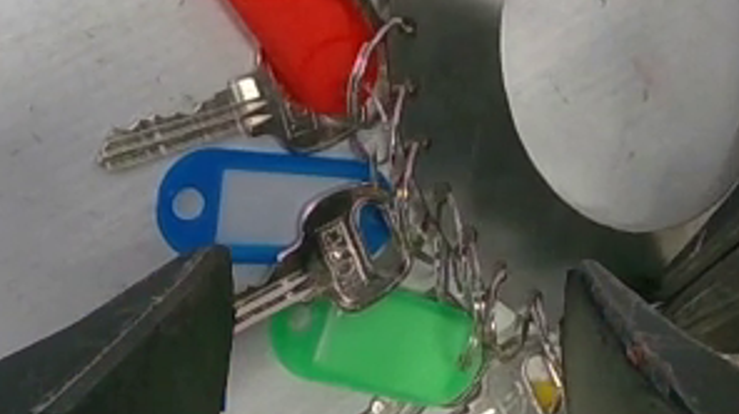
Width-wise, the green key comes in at 2.0 cm.
